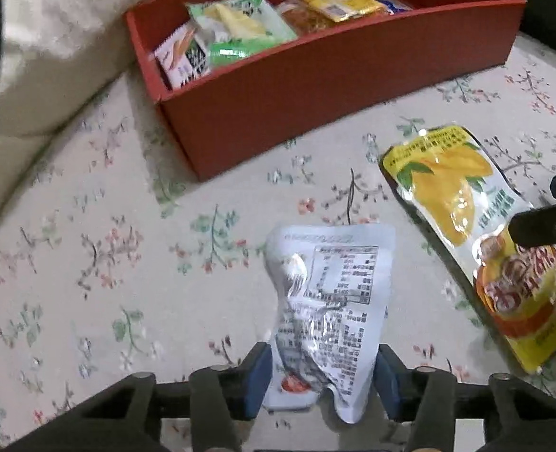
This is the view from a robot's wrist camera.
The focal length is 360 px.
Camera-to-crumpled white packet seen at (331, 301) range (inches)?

6 in

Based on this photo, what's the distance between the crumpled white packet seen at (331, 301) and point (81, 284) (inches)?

6 in

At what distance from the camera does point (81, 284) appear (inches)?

8 in

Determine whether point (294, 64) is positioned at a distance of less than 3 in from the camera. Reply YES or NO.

NO

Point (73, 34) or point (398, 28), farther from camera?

Point (73, 34)

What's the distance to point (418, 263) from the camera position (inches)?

7 in

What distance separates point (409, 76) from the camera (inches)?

9 in

